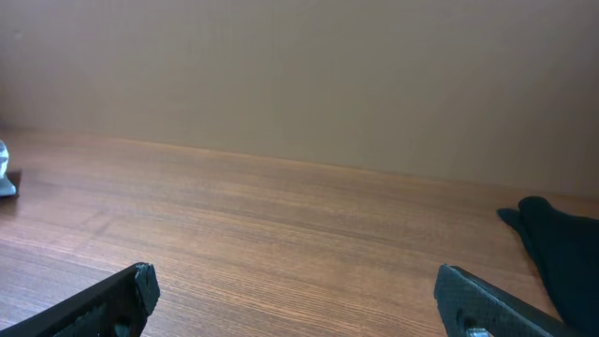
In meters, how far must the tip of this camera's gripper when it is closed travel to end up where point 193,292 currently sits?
0.28

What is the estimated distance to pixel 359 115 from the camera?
581 mm

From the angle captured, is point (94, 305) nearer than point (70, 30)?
Yes

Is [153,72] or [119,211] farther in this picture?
[153,72]

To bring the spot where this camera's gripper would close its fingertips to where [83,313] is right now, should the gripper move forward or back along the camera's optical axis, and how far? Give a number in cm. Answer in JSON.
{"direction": "back", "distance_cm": 3.1}

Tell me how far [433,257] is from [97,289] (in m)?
0.40

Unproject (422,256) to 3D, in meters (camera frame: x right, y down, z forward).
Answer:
(0.162, 0.114, 0.390)

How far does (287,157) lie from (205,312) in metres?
0.40

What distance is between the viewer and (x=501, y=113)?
0.52 metres

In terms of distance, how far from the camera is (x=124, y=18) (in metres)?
0.62

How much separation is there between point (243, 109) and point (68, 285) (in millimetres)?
422

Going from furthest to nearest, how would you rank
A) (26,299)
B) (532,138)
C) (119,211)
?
(532,138) > (119,211) > (26,299)

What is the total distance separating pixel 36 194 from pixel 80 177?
72mm

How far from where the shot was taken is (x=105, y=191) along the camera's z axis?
0.52m

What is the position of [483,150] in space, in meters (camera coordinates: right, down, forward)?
(0.341, -0.032, 0.551)

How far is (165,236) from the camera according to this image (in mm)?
412

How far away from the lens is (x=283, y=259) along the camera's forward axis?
378mm

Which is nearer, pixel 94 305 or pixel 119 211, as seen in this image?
pixel 94 305

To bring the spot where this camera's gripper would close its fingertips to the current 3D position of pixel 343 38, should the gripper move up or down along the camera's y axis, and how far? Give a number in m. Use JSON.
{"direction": "up", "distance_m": 0.260}

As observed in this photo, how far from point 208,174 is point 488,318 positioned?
55.8cm

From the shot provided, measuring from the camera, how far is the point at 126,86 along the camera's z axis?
27.13 inches

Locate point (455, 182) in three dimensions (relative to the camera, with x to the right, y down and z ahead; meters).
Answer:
(0.306, 0.028, 0.583)

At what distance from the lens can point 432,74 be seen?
51.7cm

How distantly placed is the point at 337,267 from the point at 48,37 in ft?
2.66

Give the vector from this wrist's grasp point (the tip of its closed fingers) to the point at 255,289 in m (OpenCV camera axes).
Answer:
(-0.045, 0.099, 0.238)

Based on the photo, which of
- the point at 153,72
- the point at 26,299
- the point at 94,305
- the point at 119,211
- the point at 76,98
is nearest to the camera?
the point at 94,305

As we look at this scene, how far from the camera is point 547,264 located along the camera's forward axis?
14.41 inches
